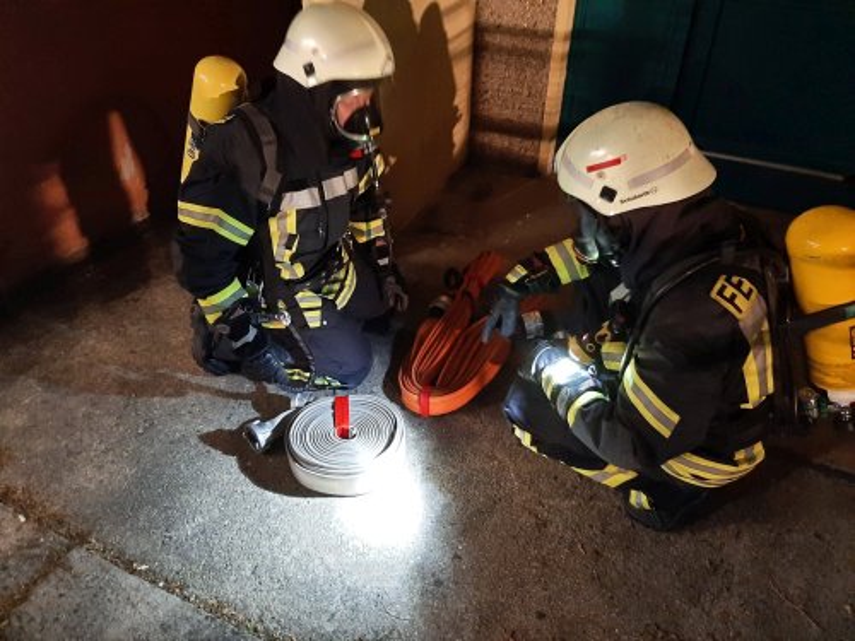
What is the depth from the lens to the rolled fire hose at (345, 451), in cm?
192.9
